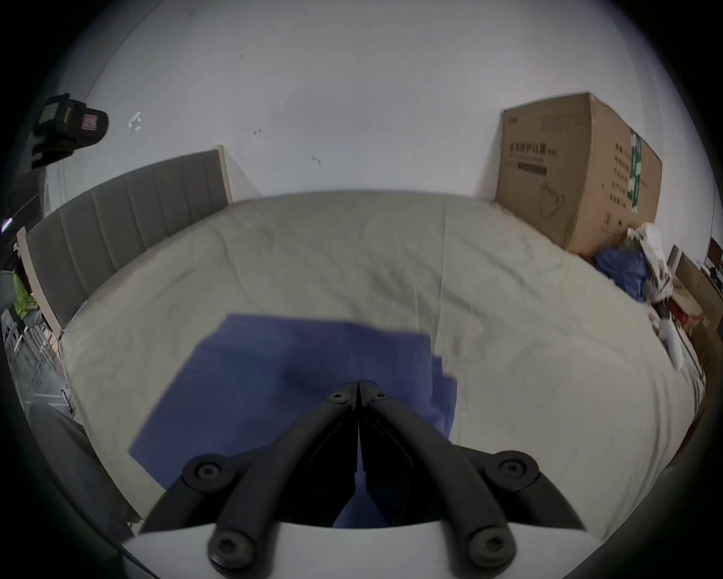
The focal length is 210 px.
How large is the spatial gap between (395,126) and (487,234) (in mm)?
724

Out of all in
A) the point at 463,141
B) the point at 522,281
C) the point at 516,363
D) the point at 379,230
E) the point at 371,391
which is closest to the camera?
the point at 371,391

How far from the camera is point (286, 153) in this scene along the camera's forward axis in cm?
95.8

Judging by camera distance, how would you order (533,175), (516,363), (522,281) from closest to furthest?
1. (516,363)
2. (522,281)
3. (533,175)

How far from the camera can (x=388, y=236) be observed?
44.1 cm

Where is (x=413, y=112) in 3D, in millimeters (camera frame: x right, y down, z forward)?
(239, -818, 743)

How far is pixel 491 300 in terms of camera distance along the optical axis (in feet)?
0.849

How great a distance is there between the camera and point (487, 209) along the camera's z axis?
728 mm

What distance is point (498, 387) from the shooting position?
0.157 metres

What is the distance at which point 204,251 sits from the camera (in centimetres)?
43.4

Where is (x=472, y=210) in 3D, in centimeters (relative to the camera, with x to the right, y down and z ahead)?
(40.3, -29.0, 67.9)

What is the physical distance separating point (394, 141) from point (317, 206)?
1.723 ft

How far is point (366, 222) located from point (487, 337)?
40.6 cm

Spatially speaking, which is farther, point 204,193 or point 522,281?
point 204,193

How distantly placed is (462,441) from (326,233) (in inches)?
17.46

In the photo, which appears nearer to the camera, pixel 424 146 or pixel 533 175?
pixel 533 175

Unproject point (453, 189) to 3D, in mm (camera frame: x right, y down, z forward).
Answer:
(455, -497, 919)

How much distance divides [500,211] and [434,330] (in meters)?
0.779

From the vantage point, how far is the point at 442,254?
371 millimetres

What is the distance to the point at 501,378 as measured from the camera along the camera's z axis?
0.537 ft

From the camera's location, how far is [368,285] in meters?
0.294

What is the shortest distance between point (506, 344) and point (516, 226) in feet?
1.874
